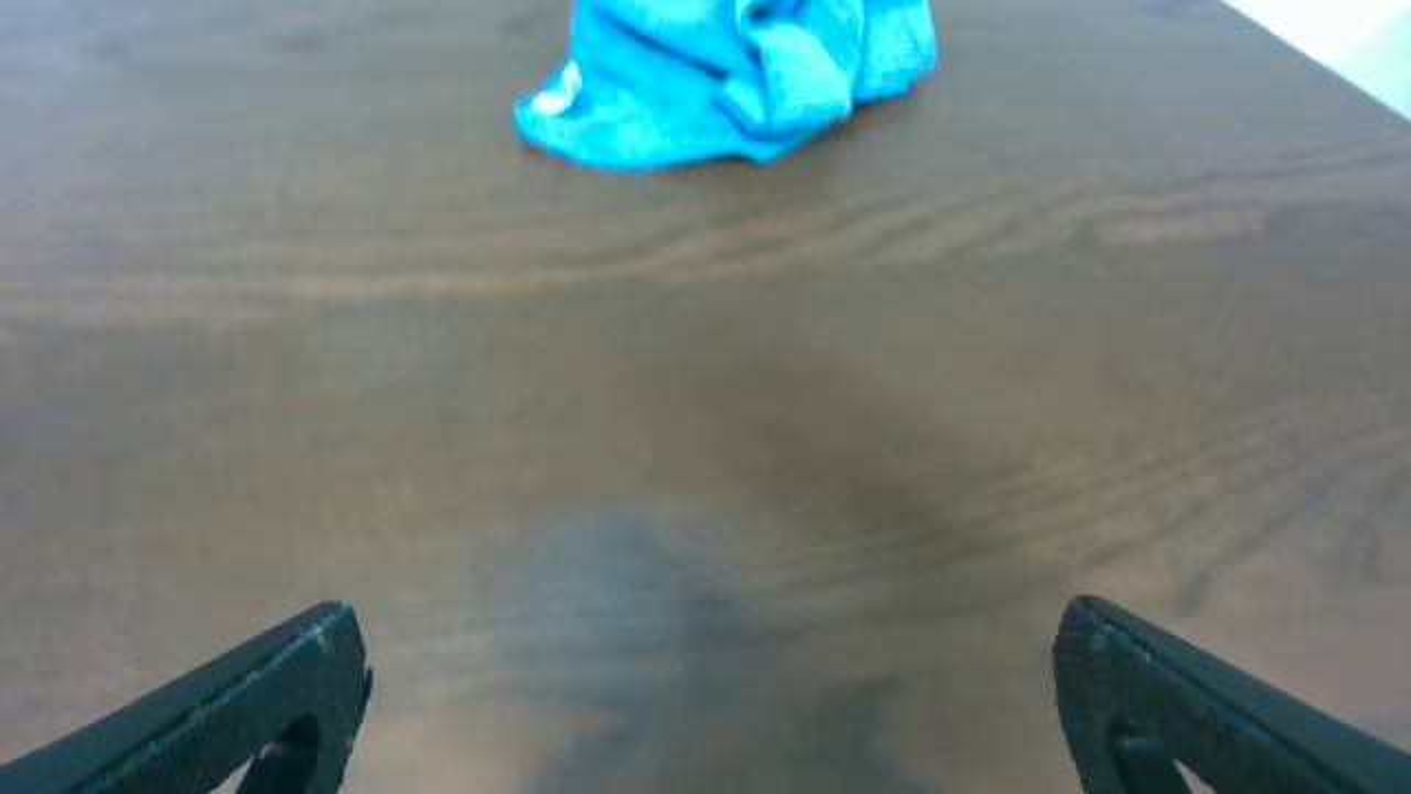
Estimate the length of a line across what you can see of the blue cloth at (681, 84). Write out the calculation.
True size ≈ 21.1 cm
Opposite edges: (545, 84), (911, 84)
Size in pixels = 911 − 545 = 366 px
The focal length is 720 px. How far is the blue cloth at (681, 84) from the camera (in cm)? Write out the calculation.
Depth = focal length × true size ÷ size in pixels = 720 × 21.1 ÷ 366 = 41.5 cm
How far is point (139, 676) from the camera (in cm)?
20.0
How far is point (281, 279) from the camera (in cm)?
30.4
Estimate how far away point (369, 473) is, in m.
0.246
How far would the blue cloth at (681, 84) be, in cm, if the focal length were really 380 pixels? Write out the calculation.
Depth = focal length × true size ÷ size in pixels = 380 × 21.1 ÷ 366 = 21.9 cm
